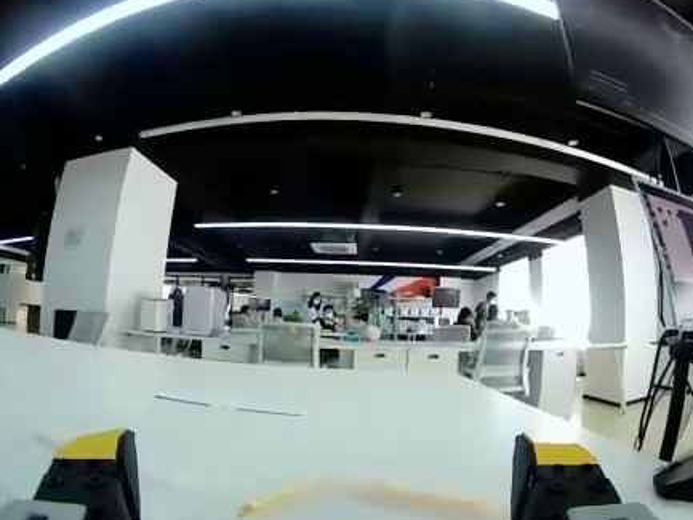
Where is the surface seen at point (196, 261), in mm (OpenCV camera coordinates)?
(-2576, -8, 5399)

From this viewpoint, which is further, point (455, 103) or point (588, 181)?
point (588, 181)

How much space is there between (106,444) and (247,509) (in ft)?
0.687

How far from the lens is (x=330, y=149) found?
3588 mm

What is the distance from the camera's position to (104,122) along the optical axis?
2.630 metres

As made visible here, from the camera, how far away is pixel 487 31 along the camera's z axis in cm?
193.1

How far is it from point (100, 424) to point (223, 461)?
0.205 m

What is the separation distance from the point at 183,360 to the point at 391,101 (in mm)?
2740

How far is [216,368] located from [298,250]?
177.10 inches

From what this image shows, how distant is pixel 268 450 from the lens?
0.360 meters

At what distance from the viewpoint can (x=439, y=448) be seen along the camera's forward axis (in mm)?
381

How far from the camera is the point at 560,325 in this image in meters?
4.777

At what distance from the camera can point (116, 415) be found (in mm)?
384

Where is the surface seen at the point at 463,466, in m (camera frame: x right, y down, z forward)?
(0.139, 0.233, 0.319)

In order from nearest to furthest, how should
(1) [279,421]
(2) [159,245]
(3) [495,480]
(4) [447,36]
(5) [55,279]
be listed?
(3) [495,480], (1) [279,421], (4) [447,36], (5) [55,279], (2) [159,245]

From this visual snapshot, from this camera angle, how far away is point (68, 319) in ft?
7.340

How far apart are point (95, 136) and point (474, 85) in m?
3.847

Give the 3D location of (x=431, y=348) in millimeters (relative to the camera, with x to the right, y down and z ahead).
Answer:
(666, 673, 2502)

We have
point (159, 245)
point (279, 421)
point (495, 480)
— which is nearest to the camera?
point (495, 480)

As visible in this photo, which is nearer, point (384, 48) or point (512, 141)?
point (384, 48)

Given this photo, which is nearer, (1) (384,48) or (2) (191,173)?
(1) (384,48)

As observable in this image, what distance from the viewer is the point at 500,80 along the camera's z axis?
95.36 inches

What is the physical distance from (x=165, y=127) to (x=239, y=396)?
128.36 inches
